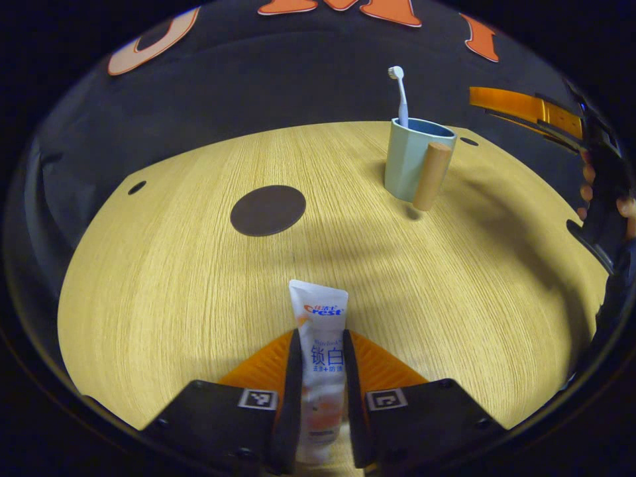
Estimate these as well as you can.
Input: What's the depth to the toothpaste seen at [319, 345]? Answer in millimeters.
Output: 130
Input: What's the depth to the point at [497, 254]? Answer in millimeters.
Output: 191
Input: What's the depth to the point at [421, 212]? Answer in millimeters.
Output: 245
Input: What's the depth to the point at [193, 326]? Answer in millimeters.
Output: 161
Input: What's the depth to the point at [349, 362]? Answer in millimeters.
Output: 100
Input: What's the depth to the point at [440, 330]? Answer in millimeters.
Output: 145
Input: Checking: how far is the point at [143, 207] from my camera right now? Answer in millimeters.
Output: 318
